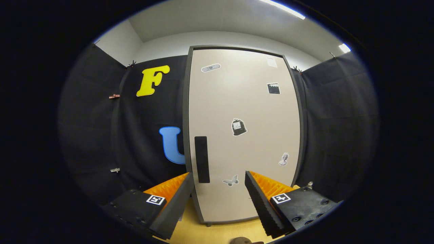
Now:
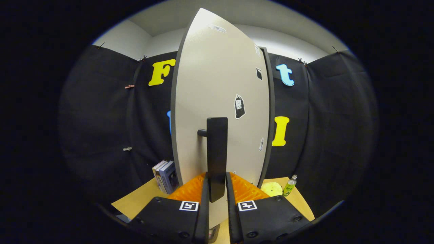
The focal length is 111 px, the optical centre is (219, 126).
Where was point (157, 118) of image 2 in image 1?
[146, 136]
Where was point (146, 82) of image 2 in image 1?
[134, 92]
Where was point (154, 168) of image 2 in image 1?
hidden
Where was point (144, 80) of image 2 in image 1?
[132, 89]
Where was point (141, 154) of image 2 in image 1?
[131, 176]
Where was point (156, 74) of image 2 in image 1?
[146, 83]
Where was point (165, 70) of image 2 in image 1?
[157, 79]
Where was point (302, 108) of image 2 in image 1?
hidden
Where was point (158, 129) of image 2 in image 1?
[149, 149]
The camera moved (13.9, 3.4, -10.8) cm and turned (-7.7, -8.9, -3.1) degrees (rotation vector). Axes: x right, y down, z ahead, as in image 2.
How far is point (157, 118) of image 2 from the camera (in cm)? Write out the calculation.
Match in image 1: (146, 136)
Lens distortion: too large to triangulate
Depth: about 89.0 cm
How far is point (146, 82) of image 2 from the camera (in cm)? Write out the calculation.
Match in image 1: (134, 92)
Lens distortion: too large to triangulate
Depth: about 85.1 cm
